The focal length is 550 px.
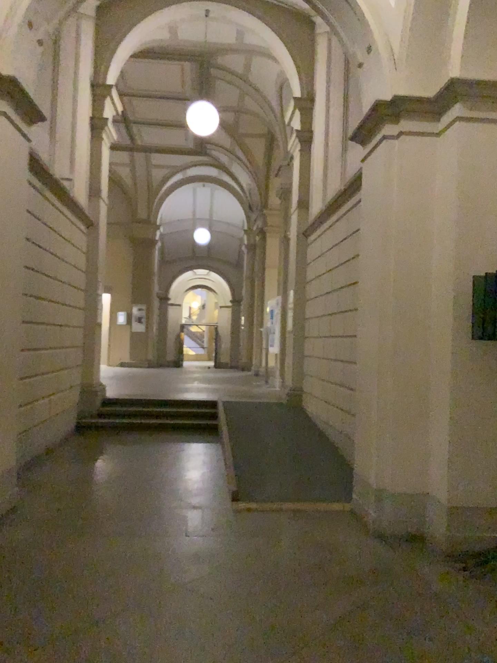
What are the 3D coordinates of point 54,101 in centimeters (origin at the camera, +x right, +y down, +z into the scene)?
(-168, -194, 481)

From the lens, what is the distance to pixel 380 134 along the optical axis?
4160 millimetres

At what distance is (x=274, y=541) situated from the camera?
3.67 m

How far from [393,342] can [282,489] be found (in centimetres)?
171

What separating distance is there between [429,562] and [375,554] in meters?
0.33

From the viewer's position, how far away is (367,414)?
161 inches

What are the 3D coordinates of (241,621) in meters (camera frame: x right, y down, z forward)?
(-0.03, 1.41, 2.63)

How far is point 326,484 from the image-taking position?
4.95 m

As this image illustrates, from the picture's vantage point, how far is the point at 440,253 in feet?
12.0

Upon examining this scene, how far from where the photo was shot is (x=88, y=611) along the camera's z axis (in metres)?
2.69

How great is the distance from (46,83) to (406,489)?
425cm

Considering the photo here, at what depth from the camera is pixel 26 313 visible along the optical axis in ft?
14.8

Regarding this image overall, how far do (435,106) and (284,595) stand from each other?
10.6ft

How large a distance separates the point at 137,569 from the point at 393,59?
12.5 ft

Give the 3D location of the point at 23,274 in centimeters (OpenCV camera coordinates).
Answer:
(-177, -39, 436)

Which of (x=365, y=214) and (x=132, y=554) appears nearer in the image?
(x=132, y=554)

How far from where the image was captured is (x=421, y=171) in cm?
385

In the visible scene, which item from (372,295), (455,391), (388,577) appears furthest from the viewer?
(372,295)

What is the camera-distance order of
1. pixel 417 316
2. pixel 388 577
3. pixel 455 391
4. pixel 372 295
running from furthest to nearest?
pixel 372 295 → pixel 417 316 → pixel 455 391 → pixel 388 577

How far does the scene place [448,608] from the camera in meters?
2.85

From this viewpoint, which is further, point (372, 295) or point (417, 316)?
point (372, 295)

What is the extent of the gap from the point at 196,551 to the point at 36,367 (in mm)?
2370

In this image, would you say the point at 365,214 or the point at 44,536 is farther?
the point at 365,214
